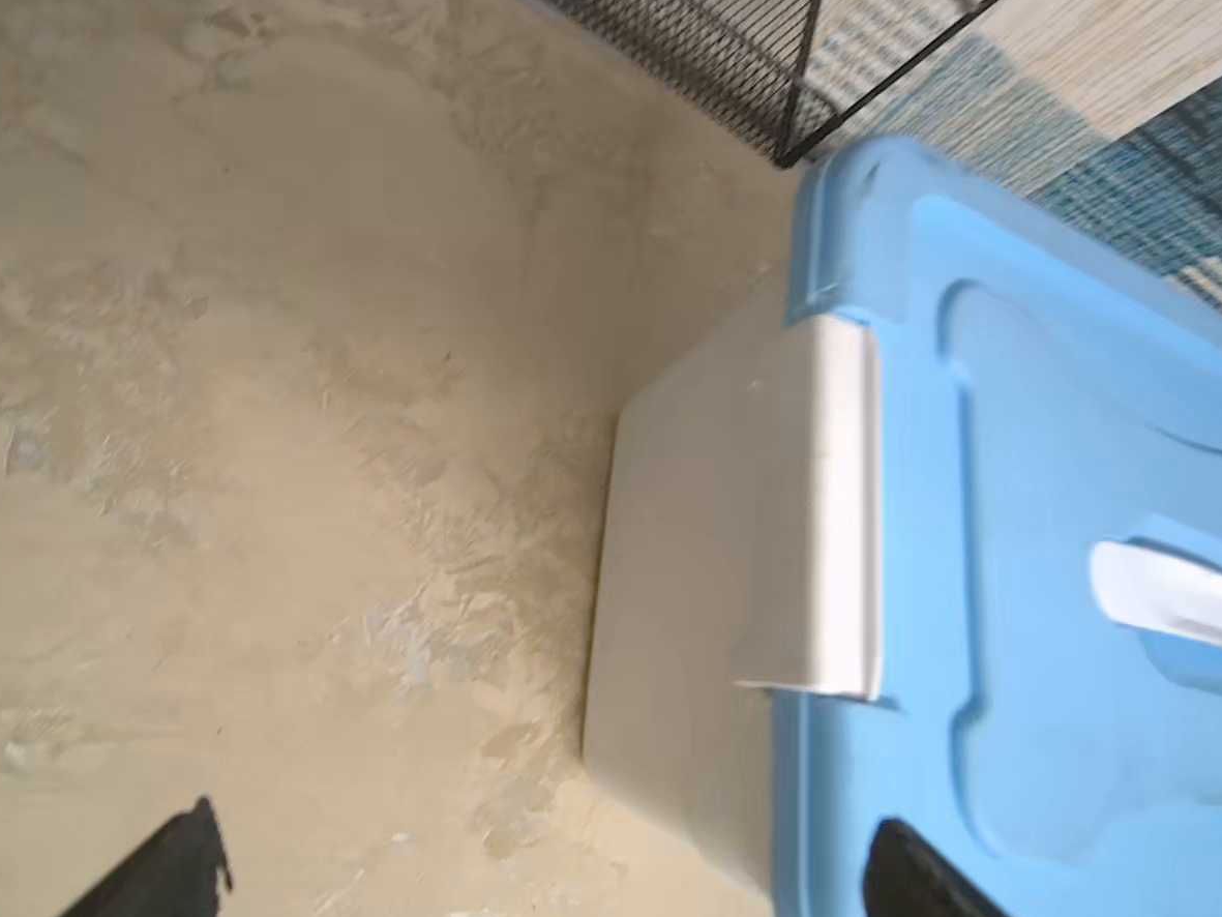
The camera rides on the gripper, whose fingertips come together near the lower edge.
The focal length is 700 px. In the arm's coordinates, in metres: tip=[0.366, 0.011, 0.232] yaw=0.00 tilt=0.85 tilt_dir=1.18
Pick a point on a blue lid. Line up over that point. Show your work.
Blue lid: at (1146, 422)
Going straight down, the gripper lands at: (320, 753)
Offset right in the image ~ 0.254 m
Offset up in the image ~ 0.106 m
Image right, in the arm's axes = (cos(yaw), sin(yaw)) = (cos(0.00), sin(0.00)) = (1.000, 0.000)
Image up, in the arm's axes = (-sin(yaw), cos(yaw)) = (0.000, 1.000)
Move = offset right * image right + offset up * image up = 0.254 * (1.000, 0.000) + 0.106 * (0.000, 1.000) = (0.254, 0.106) m
Goal = tip + move = (0.366, 0.011) + (0.254, 0.106) = (0.620, 0.117) m
Distance to move = sqrt(0.254**2 + 0.106**2) = 0.275 m
Lined up before moving (within 0.02 m)? 0.275 >= 0.02, so no
